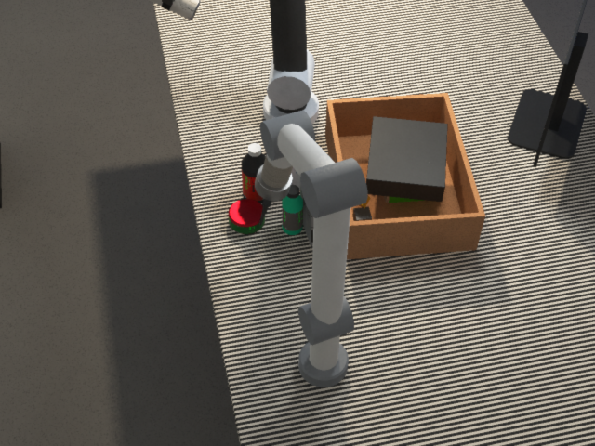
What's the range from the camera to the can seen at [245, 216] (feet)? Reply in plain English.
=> Roughly 6.8 feet.
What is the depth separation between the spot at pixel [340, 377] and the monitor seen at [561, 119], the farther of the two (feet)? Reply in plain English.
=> Close to 1.7 feet.
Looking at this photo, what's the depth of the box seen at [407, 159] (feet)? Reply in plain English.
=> I'd estimate 6.7 feet.
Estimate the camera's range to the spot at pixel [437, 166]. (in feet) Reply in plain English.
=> Looks like 6.7 feet.
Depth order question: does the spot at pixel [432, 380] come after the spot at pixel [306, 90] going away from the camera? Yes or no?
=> No.
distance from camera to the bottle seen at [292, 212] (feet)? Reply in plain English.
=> Its depth is about 6.6 feet.
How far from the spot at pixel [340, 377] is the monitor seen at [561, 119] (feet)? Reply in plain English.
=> The distance is about 3.2 feet.
